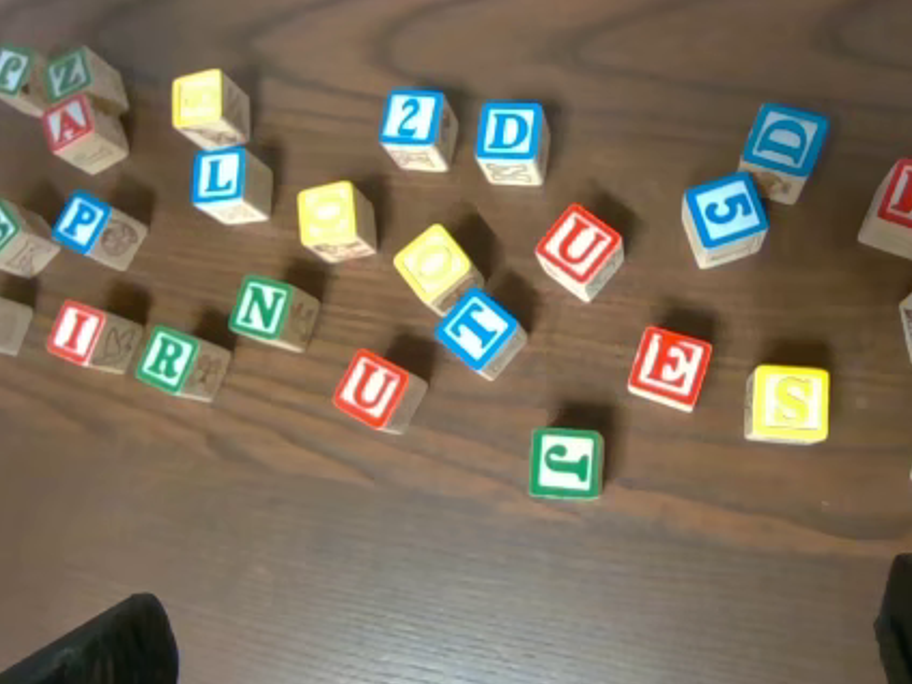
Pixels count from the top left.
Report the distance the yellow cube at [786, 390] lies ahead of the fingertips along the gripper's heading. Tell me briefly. Around 195 millimeters forward.
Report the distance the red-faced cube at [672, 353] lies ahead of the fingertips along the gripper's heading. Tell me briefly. Around 213 millimeters forward.
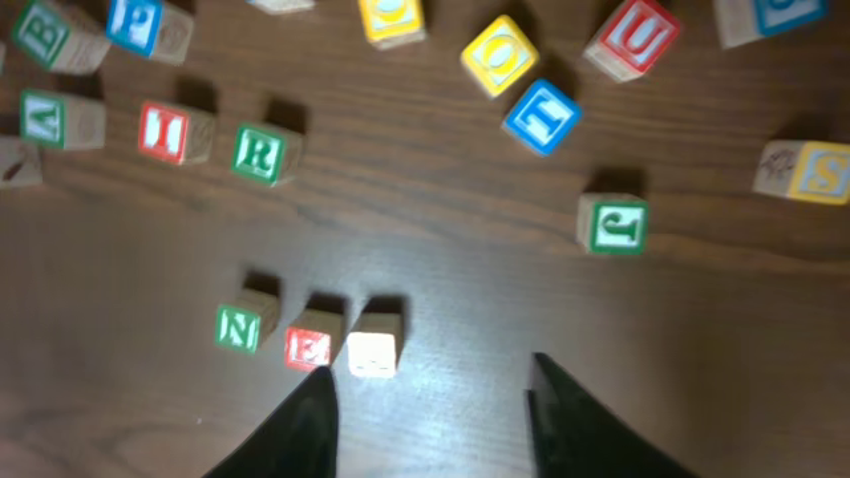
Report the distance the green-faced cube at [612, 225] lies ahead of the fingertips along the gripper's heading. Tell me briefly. Around 151 millimeters forward.
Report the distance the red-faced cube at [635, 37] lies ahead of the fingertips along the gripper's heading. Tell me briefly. Around 168 millimeters forward.
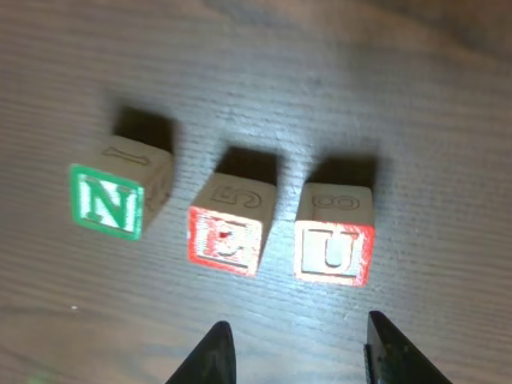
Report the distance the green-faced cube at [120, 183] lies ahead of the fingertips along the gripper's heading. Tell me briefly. Around 68 millimeters forward.
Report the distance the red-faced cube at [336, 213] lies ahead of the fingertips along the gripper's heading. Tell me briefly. Around 64 millimeters forward.
